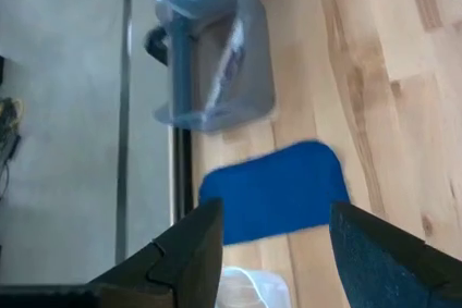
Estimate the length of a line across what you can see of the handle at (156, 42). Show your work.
Real span ≈ 5.3 cm
Edge pixels: (156, 27), (156, 59)
Apparent span = 59 − 27 = 32 px
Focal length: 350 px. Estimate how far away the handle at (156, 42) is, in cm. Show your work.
Distance = focal length × real span ÷ apparent span = 350 × 5.3 ÷ 32 = 58.0 cm
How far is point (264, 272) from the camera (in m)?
0.391
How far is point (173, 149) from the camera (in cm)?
50.3
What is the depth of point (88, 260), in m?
1.841
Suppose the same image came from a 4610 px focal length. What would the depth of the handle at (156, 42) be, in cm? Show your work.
Distance = focal length × real span ÷ apparent span = 4610 × 5.3 ÷ 32 = 763.5 cm
